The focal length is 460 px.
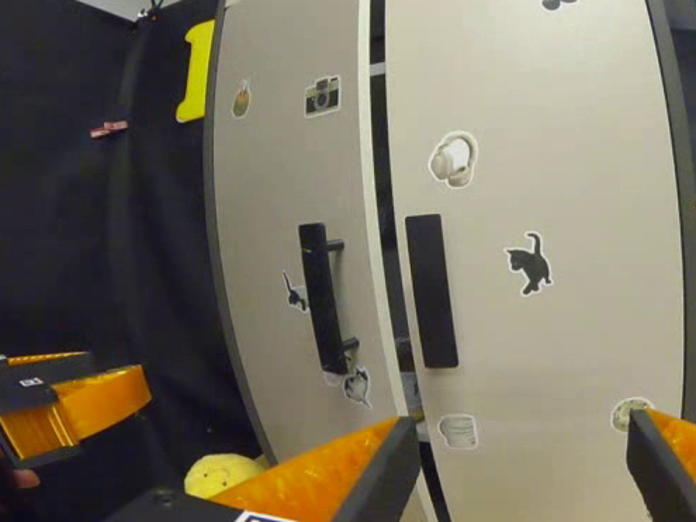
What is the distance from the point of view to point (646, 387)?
0.347m

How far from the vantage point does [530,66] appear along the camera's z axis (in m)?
0.351

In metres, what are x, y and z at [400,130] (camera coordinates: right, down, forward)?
(0.045, -0.140, 0.412)

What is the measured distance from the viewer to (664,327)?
13.13 inches

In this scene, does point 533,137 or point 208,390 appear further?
point 208,390

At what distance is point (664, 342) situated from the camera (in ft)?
1.099

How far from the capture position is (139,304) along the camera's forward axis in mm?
1241

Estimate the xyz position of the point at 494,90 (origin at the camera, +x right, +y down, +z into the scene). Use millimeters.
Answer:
(126, -177, 369)

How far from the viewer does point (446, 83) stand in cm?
38.7

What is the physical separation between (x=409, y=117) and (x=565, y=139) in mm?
149

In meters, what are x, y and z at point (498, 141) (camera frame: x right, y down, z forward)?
(0.131, -0.122, 0.373)

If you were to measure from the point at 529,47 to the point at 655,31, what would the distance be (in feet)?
0.425

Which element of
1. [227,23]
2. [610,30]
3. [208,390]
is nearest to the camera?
[610,30]

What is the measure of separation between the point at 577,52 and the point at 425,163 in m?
0.187

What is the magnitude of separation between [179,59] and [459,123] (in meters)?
1.137

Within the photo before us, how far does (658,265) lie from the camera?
1.080ft

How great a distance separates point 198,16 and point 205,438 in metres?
1.395

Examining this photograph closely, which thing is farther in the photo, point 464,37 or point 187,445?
point 187,445

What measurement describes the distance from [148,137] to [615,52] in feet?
4.111

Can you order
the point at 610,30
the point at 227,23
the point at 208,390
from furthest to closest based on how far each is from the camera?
the point at 208,390 > the point at 227,23 > the point at 610,30

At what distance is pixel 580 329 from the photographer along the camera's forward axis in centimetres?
36.6

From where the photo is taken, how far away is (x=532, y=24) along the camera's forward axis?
0.345 meters
